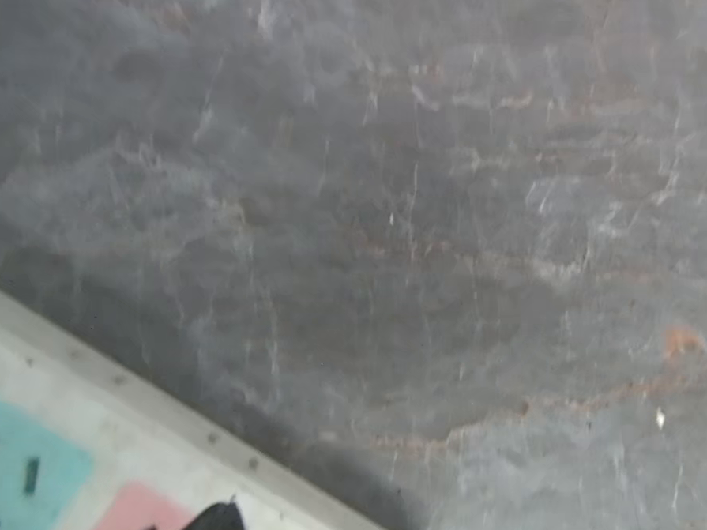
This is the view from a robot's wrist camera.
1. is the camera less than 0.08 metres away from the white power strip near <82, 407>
No.
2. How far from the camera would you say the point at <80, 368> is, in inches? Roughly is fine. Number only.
7
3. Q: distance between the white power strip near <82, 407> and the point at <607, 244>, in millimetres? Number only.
170
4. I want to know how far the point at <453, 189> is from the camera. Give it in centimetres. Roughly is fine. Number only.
19
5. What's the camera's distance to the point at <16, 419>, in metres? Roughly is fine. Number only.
0.16
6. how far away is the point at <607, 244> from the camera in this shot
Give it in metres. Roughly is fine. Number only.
0.19
